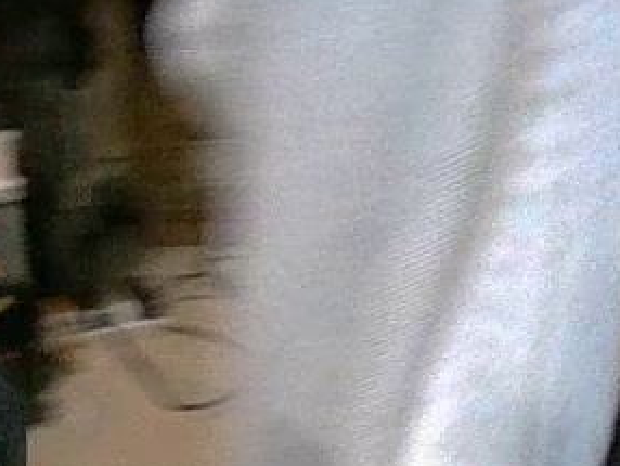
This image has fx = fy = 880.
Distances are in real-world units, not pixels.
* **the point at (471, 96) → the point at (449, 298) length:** 0.8 inches.
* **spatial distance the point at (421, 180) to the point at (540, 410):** 1.0 inches.
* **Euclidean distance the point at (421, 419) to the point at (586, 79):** 1.4 inches.
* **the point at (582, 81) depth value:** 3.3 inches.
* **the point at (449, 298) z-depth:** 3.5 inches.
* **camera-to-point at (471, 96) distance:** 3.6 inches.
